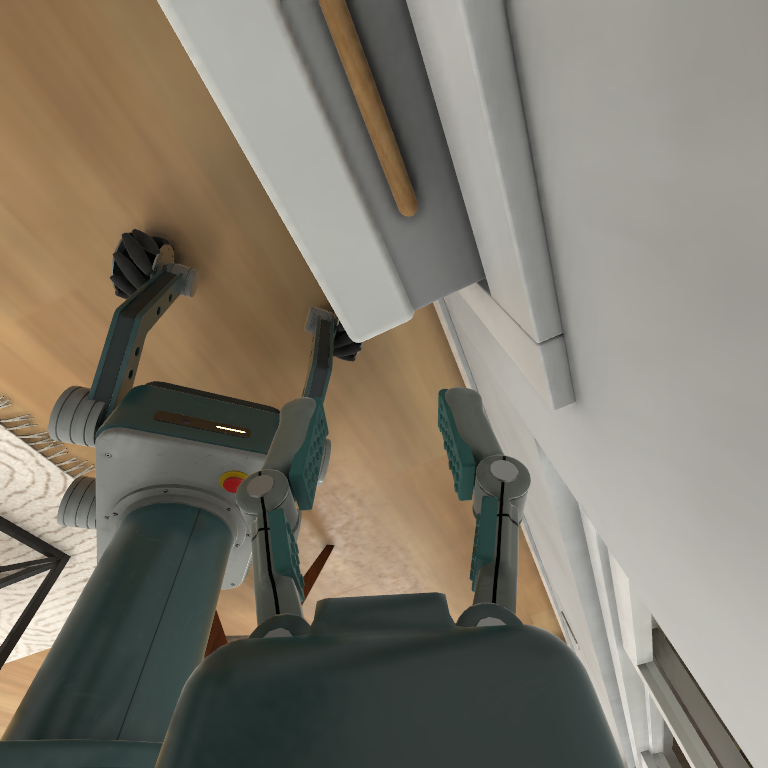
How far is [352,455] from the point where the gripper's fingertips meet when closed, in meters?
1.108

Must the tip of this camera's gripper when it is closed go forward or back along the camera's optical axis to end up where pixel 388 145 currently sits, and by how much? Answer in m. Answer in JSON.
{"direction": "forward", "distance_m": 0.091}

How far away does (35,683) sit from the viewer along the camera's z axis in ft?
1.269

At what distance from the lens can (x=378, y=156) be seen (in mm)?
216

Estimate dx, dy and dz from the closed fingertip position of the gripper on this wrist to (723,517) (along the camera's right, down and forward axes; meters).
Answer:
(0.123, 0.034, 0.015)

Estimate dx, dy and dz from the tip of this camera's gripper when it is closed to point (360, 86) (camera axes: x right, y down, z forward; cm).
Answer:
(-1.2, -17.0, 7.5)

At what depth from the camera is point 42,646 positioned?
161.6 centimetres

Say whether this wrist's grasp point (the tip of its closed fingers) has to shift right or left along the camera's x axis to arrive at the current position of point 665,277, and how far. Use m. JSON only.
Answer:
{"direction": "right", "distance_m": 0.085}

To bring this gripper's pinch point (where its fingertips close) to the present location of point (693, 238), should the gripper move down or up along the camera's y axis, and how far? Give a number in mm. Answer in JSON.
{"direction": "up", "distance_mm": 52}

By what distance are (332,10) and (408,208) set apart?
0.314 ft

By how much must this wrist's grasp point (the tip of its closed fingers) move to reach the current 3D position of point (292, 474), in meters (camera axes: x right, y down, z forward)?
(-0.023, 0.009, -0.023)

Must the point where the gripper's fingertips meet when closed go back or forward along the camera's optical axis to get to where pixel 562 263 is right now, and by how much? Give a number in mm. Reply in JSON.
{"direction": "forward", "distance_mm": 54}

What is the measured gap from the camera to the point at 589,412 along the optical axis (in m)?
0.223

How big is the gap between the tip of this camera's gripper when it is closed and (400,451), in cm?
111.6

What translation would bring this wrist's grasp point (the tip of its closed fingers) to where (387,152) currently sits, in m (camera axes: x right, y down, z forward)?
(0.003, -0.146, 0.093)

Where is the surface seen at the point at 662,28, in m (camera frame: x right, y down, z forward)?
(0.060, -0.076, 0.080)

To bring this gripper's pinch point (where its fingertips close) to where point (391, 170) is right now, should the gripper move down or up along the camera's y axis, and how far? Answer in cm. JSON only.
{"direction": "up", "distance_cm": 13.9}

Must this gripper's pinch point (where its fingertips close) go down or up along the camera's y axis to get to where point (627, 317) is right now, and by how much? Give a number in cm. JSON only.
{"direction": "up", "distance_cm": 3.9}
